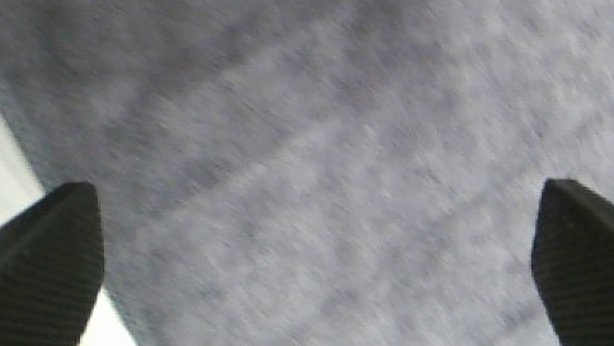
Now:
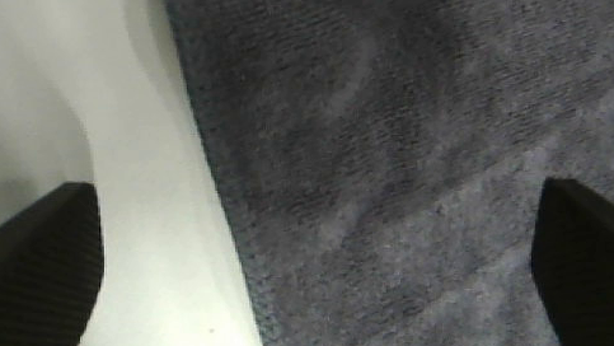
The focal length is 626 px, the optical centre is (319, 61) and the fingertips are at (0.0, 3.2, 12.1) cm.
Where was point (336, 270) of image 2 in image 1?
[123, 145]
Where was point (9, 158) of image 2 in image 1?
out of view
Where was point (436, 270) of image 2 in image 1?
[237, 143]
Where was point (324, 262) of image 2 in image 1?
[109, 138]
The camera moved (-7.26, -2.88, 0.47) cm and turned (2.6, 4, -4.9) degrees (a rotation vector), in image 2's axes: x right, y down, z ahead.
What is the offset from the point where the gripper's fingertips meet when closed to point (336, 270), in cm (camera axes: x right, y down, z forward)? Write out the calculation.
Match in image 1: (123, 145)
Lens distortion: small
Without the rotation = (123, 145) rotated by (-2.6, -4, 4.9) degrees = (64, 157)
Parallax in x = 64 - 336 = -272 px
Pixels from centre = 64 - 319 = -255 px
Depth = (focal length * move right - pixels from centre * move ahead) / parallax = (626 * (-7.26) - (-255) * 0.47) / (-272) = (-4544.76 - (-119.85)) / (-272) = -4424.91 / (-272) = 16.3 cm
Right of the camera = (x - centre x) * depth / focal length = (336 - 319) * 16.3 / 626 = 0.4 cm
Down from the camera = (y - centre y) * depth / focal length = (270 - 61) * 16.3 / 626 = 5.4 cm
Offset = (right, down, depth) - fingertips = (0.4, 5.4, 16.3) - (0.0, 3.2, 12.1) = (0.4, 2.2, 4.2) cm
Between the fingers? no
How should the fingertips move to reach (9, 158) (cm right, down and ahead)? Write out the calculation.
Match in image 1: out of view, so can't triangulate
Depth ≈ 13.0 cm
Right of the camera = (x - centre x) * depth / focal length = (9 - 319) * 13.0 / 626 = -6.4 cm
Down from the camera = (y - centre y) * depth / focal length = (158 - 61) * 13.0 / 626 = 2.0 cm
Offset = (right, down, depth) - fingertips = (-6.4, 2.0, 13.0) - (0.0, 3.2, 12.1) = (-6.4, -1.2, 0.9) cm
Between the fingers? no
